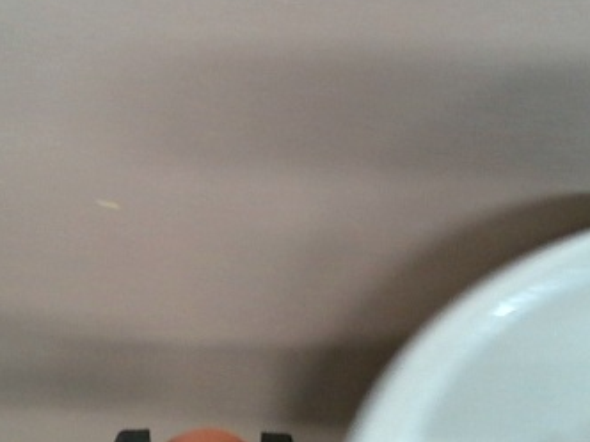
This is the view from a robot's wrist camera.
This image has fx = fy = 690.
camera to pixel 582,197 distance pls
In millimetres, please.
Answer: 207mm
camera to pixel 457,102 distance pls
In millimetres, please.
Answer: 195mm
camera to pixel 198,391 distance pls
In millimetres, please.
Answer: 217mm
